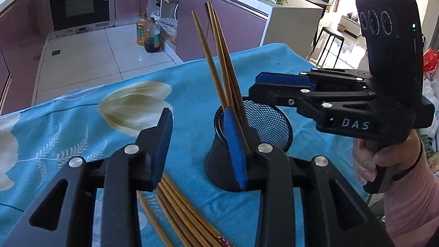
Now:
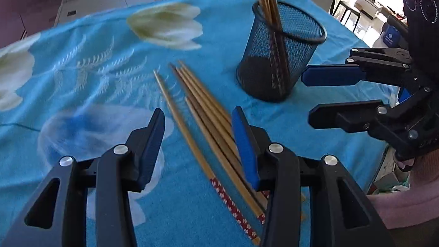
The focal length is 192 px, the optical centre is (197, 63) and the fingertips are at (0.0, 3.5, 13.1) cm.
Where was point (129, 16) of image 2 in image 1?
[100, 101]
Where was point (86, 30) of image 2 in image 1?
[61, 116]
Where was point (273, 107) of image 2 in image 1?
[239, 196]
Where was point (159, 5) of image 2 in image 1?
[130, 86]
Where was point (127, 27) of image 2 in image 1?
[99, 114]
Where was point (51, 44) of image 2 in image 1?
[30, 129]
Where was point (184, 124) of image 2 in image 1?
[155, 219]
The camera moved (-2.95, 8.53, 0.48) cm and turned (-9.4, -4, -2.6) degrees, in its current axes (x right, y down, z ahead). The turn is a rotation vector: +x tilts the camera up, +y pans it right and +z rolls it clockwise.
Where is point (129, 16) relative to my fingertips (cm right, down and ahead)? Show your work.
Same point in image 1: (100, 101)
Lens distortion: too large to triangulate
Depth by eye: about 29.8 cm
Right of the camera: about -11.4 cm
Down from the camera: about -7.9 cm
From the fingertips = (right, down, depth) - fingertips = (-11.4, -7.9, 29.8) - (0.0, 3.5, 13.1) = (-11.4, -11.4, 16.7) cm
Between the fingers? no
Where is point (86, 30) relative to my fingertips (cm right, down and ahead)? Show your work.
Same point in image 1: (61, 116)
Lens distortion: too large to triangulate
Depth by eye: about 25.9 cm
Right of the camera: about -17.3 cm
Down from the camera: about -5.2 cm
From the fingertips = (right, down, depth) - fingertips = (-17.3, -5.2, 25.9) - (0.0, 3.5, 13.1) = (-17.3, -8.7, 12.8) cm
Between the fingers? no
